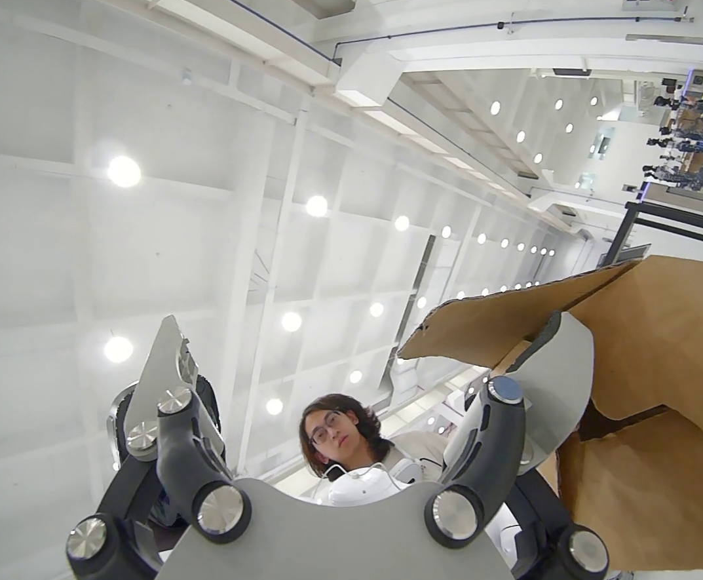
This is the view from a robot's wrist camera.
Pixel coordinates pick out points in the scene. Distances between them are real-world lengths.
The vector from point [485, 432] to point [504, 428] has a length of 0.4 cm.
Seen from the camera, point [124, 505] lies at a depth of 7.0 cm.
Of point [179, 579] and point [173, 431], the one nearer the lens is point [179, 579].
